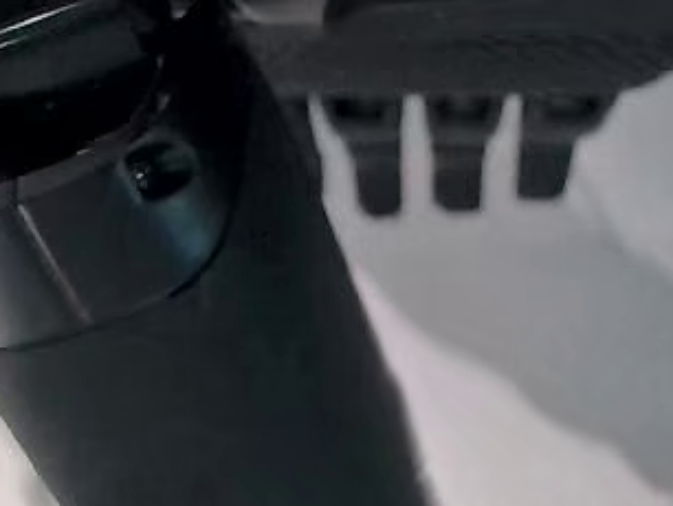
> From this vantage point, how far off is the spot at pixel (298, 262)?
About 0.061 m.
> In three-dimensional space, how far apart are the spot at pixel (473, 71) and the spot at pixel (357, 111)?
About 0.083 m.
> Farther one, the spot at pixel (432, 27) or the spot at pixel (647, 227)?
The spot at pixel (647, 227).
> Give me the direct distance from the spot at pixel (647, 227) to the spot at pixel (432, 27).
About 0.562 m.
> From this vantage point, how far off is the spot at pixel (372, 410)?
About 0.068 m.
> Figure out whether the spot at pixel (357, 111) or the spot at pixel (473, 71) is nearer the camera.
The spot at pixel (473, 71).
